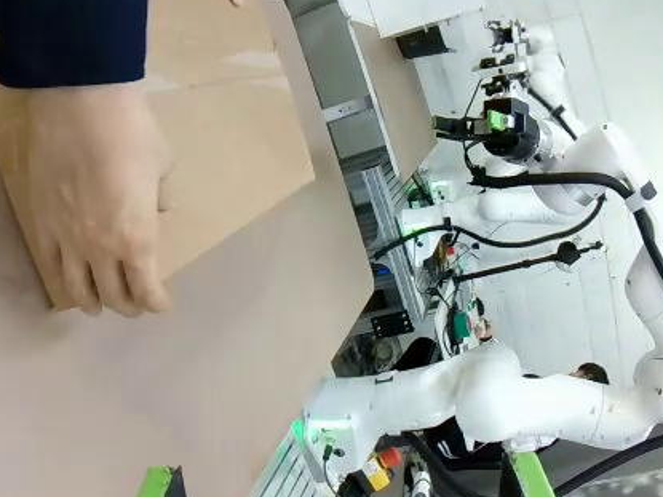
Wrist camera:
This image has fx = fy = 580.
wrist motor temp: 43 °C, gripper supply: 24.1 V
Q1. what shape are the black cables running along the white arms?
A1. long, thin and curved

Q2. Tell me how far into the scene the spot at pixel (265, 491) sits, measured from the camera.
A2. About 89.1 centimetres

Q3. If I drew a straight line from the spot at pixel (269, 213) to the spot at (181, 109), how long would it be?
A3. About 33.1 centimetres

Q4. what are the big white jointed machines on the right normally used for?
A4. They're robot arms, used for moving and handling objects automatically.

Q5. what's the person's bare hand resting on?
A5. a flat piece of brown cardboard

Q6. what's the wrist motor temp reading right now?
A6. The wrist motor temp is 43 °C.

